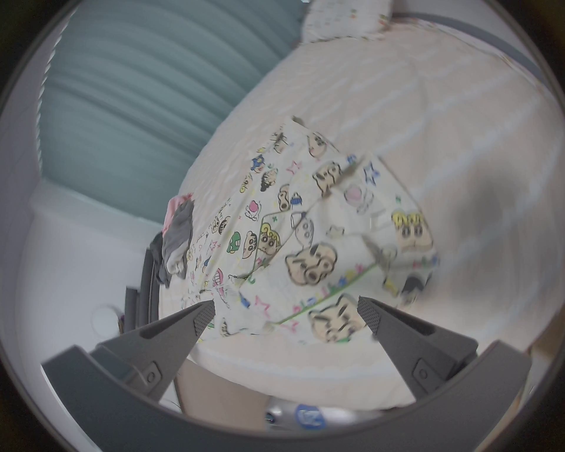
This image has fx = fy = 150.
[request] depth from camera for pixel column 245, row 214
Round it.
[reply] 31 centimeters
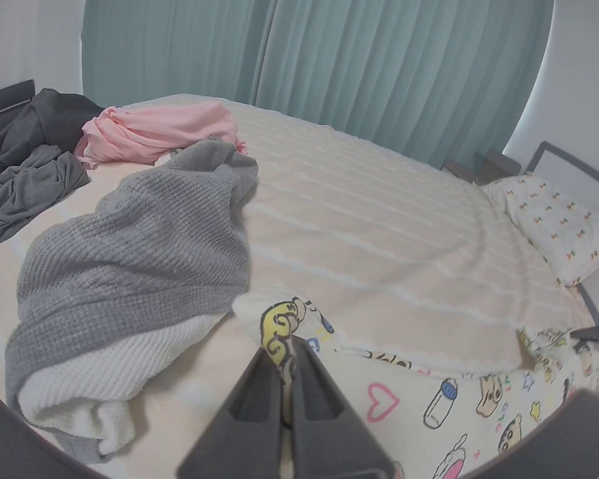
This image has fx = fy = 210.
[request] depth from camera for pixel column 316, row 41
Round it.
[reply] 87 centimeters
